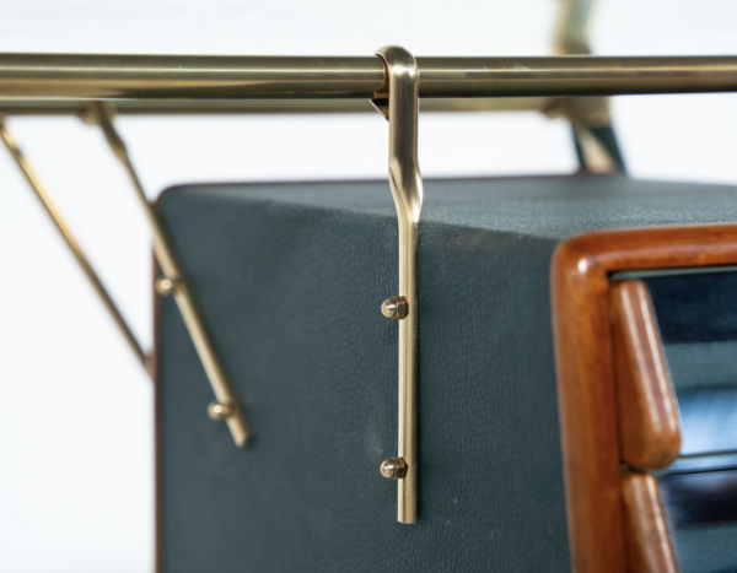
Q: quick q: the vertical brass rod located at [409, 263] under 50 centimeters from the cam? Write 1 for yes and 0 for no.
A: 0
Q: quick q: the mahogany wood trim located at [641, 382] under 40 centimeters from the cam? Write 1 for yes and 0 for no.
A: 0
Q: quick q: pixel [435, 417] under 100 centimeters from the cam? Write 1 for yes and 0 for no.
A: 1
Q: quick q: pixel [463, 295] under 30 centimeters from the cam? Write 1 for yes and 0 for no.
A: 0
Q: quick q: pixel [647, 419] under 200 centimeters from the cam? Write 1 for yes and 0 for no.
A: 1
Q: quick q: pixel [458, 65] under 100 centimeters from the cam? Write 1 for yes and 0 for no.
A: 1
